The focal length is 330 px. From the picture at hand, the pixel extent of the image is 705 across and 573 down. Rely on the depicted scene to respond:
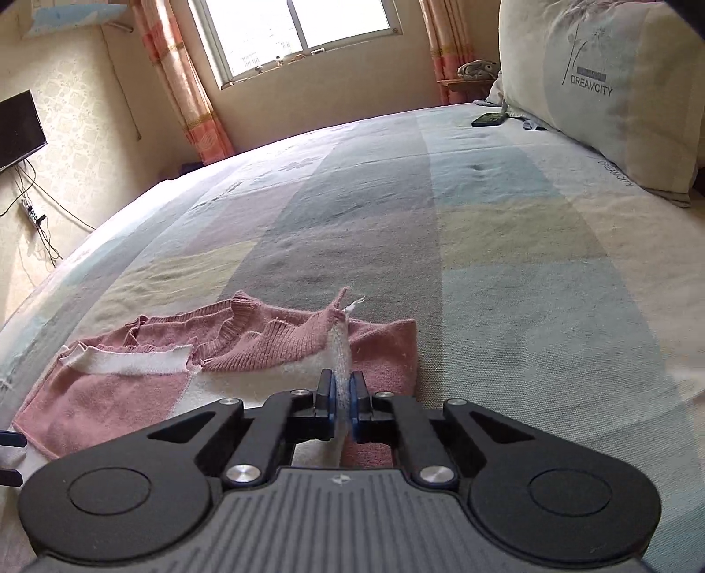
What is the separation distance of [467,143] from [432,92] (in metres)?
1.652

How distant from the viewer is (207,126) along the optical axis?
2056 millimetres

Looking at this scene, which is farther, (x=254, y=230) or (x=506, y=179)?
(x=254, y=230)

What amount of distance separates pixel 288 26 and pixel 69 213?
1970 mm

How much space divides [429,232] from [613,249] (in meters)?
0.200

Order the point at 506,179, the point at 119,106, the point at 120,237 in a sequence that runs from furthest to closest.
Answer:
the point at 119,106, the point at 120,237, the point at 506,179

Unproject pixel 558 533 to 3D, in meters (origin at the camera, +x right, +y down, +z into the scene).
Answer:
(0.035, 0.038, 0.034)

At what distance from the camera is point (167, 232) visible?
24.83 inches

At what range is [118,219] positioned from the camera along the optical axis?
1136mm

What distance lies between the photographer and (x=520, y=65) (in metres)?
0.495

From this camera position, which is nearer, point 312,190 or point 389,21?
point 312,190

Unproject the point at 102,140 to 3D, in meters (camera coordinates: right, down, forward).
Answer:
(-1.718, -1.161, 1.671)

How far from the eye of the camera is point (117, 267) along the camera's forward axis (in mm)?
594

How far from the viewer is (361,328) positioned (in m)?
0.217

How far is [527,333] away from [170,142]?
2.898 m

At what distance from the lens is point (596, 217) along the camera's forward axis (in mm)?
275

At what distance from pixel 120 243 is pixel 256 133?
1.832 meters

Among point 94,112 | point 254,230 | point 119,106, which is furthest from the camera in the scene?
point 119,106

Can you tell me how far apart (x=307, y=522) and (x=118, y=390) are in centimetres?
30.6

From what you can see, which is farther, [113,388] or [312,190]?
[312,190]

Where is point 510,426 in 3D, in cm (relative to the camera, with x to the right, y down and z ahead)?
(4.3, 3.2, 7.2)

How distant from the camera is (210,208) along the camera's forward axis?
65.7 centimetres

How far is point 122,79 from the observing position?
5.584 ft
